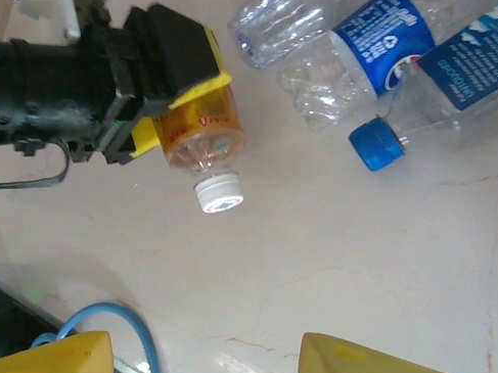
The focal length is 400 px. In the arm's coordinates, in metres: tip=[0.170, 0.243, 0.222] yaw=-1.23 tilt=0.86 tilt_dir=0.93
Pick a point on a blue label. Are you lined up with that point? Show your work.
Blue label: pixel (388, 35)
Going straight down, the gripper lands at: (376, 317)
Gap right in the image: about 0.031 m
Gap up in the image: about 0.164 m
Image right, in the arm's axes = (cos(yaw), sin(yaw)) = (cos(-1.23), sin(-1.23)) = (0.334, -0.942)
Image up, in the arm's axes = (-sin(yaw), cos(yaw)) = (0.942, 0.334)
Move = gap right * image right + gap up * image up = 0.031 * (0.334, -0.942) + 0.164 * (0.942, 0.334) = (0.165, 0.026) m
Goal = tip + move = (0.170, 0.243) + (0.165, 0.026) = (0.335, 0.269) m
Length of the move = sqrt(0.165^2 + 0.026^2) = 0.167 m
Lined up (within 0.02 m)? 0.167 >= 0.02, so no
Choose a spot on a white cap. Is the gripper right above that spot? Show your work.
White cap: pixel (219, 192)
Going straight down, the gripper lands at: (376, 317)
Gap right in the image: about -0.079 m
Gap up in the image: about 0.080 m
Image right, in the arm's axes = (cos(yaw), sin(yaw)) = (cos(-1.23), sin(-1.23)) = (0.334, -0.942)
Image up, in the arm's axes = (-sin(yaw), cos(yaw)) = (0.942, 0.334)
Move = gap right * image right + gap up * image up = -0.079 * (0.334, -0.942) + 0.080 * (0.942, 0.334) = (0.049, 0.101) m
Goal = tip + move = (0.170, 0.243) + (0.049, 0.101) = (0.219, 0.344) m
Length of the move = sqrt(0.049^2 + 0.101^2) = 0.112 m
Lined up (within 0.02 m)? 0.112 >= 0.02, so no
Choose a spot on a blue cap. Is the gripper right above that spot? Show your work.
Blue cap: pixel (376, 142)
Going straight down, the gripper lands at: (376, 317)
Gap right in the image: about 0.016 m
Gap up in the image: about 0.106 m
Image right, in the arm's axes = (cos(yaw), sin(yaw)) = (cos(-1.23), sin(-1.23)) = (0.334, -0.942)
Image up, in the arm's axes = (-sin(yaw), cos(yaw)) = (0.942, 0.334)
Move = gap right * image right + gap up * image up = 0.016 * (0.334, -0.942) + 0.106 * (0.942, 0.334) = (0.105, 0.020) m
Goal = tip + move = (0.170, 0.243) + (0.105, 0.020) = (0.275, 0.263) m
Length of the move = sqrt(0.105^2 + 0.020^2) = 0.107 m
Lined up (within 0.02 m)? 0.107 >= 0.02, so no
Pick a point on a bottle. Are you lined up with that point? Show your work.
Bottle: pixel (200, 134)
Going straight down, the gripper lands at: (376, 317)
Gap right in the image: about -0.081 m
Gap up in the image: about 0.115 m
Image right, in the arm's axes = (cos(yaw), sin(yaw)) = (cos(-1.23), sin(-1.23)) = (0.334, -0.942)
Image up, in the arm's axes = (-sin(yaw), cos(yaw)) = (0.942, 0.334)
Move = gap right * image right + gap up * image up = -0.081 * (0.334, -0.942) + 0.115 * (0.942, 0.334) = (0.081, 0.115) m
Goal = tip + move = (0.170, 0.243) + (0.081, 0.115) = (0.251, 0.358) m
Length of the move = sqrt(0.081^2 + 0.115^2) = 0.141 m
Lined up (within 0.02 m)? 0.141 >= 0.02, so no
